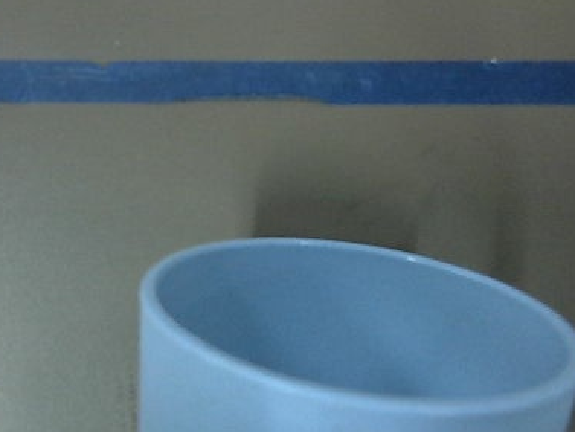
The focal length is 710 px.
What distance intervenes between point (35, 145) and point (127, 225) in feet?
0.094

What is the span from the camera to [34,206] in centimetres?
17.1

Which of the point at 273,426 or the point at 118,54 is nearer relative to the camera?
the point at 273,426

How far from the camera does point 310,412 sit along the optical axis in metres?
0.107

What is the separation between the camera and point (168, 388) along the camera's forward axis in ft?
0.416

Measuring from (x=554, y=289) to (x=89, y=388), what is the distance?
117 millimetres

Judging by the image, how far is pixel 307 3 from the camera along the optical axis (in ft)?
0.537

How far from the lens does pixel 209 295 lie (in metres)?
0.165

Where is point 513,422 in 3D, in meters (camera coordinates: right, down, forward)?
(0.039, 0.036, 0.123)

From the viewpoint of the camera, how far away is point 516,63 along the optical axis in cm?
16.4

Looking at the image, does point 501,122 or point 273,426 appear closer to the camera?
point 273,426

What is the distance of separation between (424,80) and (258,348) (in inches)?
2.91

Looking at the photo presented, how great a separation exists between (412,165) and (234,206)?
4.3 cm

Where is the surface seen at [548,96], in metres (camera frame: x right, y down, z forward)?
(0.060, -0.027, 0.165)

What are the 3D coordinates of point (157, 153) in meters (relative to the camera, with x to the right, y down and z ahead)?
(-0.031, -0.015, 0.169)

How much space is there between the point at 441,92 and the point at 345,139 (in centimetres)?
2.4

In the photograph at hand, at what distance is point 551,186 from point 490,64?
0.105 ft

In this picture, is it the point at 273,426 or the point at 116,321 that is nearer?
the point at 273,426

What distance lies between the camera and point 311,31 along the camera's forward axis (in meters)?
0.165

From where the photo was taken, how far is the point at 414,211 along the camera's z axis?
16.9cm

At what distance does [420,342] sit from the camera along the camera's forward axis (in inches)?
6.76
